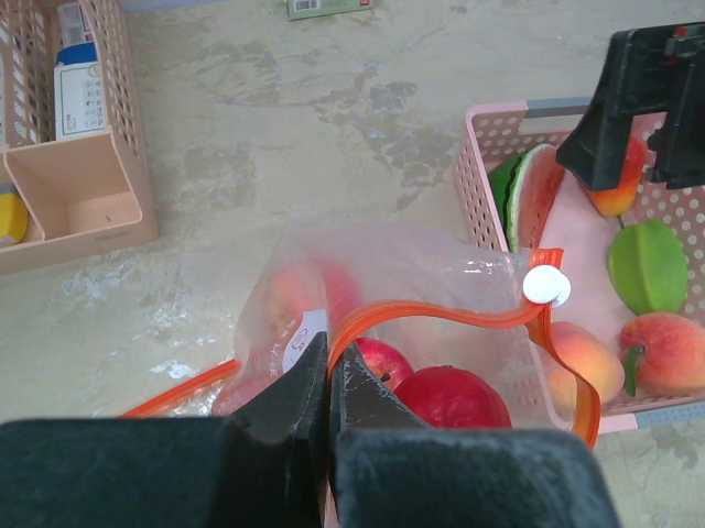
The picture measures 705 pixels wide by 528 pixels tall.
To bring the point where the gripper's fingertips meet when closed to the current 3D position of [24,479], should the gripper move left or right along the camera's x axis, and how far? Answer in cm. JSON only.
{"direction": "left", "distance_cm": 1.7}

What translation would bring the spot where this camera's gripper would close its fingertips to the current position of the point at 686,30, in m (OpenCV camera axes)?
(0.199, -0.163, 0.098)

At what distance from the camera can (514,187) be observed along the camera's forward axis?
0.40m

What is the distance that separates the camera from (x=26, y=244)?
0.36 meters

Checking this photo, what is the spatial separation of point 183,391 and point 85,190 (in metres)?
0.22

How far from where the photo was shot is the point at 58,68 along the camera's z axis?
0.43 m

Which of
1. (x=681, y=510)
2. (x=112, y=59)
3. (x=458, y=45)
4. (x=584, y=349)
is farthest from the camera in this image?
(x=458, y=45)

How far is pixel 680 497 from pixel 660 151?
0.31 m

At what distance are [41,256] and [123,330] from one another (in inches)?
3.94

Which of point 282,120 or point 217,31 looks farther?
point 217,31

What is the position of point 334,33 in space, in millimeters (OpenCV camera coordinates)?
(-30, -292, 529)

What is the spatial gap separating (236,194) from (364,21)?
28.9 cm

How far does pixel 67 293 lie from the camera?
394mm

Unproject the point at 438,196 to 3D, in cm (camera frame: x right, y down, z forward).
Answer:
(8.6, -7.6, 45.8)

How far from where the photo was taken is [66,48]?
0.46 m

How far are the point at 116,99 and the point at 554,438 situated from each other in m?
0.47

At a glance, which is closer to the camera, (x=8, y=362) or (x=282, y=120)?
(x=8, y=362)

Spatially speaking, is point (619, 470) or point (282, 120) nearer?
point (619, 470)

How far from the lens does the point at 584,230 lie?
17.89 inches

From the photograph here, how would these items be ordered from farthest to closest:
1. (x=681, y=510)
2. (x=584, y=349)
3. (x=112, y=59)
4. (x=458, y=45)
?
(x=458, y=45), (x=112, y=59), (x=681, y=510), (x=584, y=349)

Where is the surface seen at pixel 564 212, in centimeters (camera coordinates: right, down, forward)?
(22.2, -5.9, 45.9)

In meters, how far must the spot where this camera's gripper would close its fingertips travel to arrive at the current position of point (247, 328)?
0.26

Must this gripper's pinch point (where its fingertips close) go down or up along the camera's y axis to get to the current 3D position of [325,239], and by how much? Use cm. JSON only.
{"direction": "up", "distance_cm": 5.3}

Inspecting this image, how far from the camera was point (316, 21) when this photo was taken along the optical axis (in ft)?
1.75

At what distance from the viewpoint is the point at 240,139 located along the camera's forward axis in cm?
46.5

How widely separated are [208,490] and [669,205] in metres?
0.51

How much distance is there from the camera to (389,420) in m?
0.08
